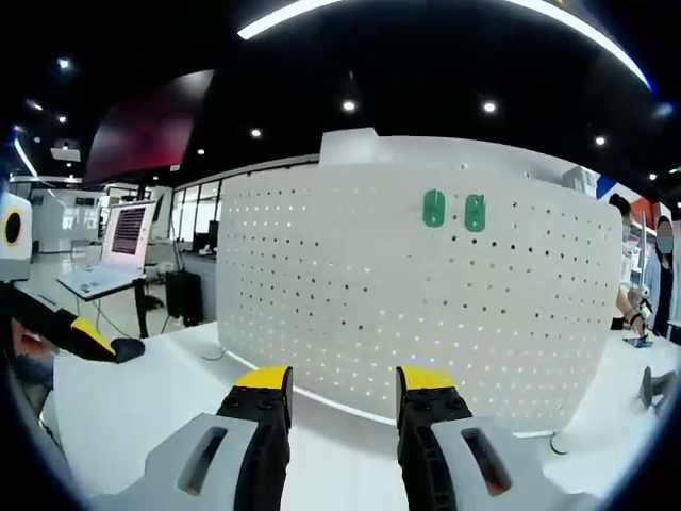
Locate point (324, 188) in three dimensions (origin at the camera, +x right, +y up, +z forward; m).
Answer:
(-0.029, 0.106, 0.306)

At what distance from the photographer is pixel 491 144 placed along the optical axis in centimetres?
210.4

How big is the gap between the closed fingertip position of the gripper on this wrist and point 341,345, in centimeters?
18.8

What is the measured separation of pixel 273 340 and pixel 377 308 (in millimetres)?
193

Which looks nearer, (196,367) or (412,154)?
(196,367)

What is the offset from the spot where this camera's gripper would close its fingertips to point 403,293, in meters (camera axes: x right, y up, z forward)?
(0.062, 0.019, 0.140)

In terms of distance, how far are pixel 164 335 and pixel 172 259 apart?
458.7 centimetres

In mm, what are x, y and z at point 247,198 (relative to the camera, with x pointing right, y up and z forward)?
(-176, 119, 371)

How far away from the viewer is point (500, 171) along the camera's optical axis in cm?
207.8

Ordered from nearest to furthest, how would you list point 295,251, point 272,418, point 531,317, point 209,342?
point 272,418 < point 531,317 < point 295,251 < point 209,342

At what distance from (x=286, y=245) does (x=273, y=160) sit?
14.059 ft

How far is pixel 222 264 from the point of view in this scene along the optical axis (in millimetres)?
406

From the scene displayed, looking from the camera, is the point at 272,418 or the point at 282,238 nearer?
the point at 272,418

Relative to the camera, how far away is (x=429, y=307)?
0.255 meters

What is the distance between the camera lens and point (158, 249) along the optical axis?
348.4 centimetres

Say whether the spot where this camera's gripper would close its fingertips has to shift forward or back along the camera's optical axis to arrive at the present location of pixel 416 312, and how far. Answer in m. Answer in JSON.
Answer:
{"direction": "forward", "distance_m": 0.134}

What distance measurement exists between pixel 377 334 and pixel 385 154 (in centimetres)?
283.6

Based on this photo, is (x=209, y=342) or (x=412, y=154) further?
(x=412, y=154)

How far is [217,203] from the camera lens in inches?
180.75

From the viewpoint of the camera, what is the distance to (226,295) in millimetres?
406

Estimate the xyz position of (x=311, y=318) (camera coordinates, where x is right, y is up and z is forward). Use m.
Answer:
(-0.048, -0.081, 0.323)

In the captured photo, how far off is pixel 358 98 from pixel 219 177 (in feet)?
12.907

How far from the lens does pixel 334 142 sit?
2696mm

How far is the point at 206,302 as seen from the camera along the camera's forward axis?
2044 mm

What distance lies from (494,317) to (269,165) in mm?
4528

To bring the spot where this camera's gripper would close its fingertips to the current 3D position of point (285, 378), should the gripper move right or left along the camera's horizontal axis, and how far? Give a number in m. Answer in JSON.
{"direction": "left", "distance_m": 0.039}

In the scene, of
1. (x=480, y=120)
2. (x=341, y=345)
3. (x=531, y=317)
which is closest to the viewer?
(x=531, y=317)
